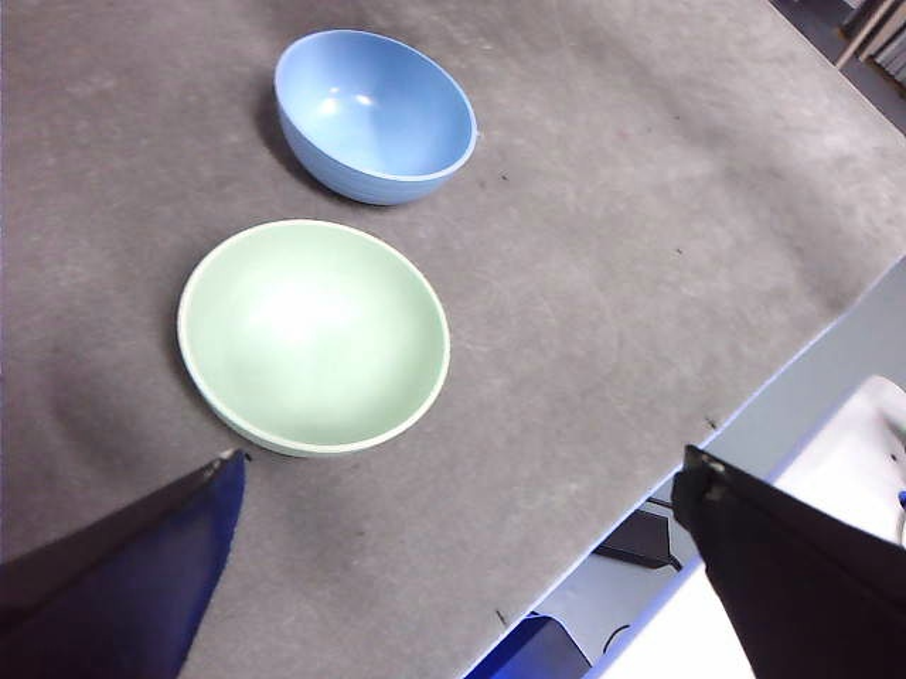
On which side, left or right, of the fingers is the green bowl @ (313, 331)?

Left

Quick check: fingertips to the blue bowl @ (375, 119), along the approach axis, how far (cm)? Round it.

~40 centimeters

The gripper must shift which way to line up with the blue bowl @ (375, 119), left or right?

Left

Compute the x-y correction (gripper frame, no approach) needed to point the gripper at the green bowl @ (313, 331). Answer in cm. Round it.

Left by 9 centimeters and down by 6 centimeters

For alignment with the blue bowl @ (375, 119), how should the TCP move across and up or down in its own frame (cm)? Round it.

Left by 7 centimeters and up by 6 centimeters

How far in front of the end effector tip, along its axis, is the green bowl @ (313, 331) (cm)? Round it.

~24 centimeters

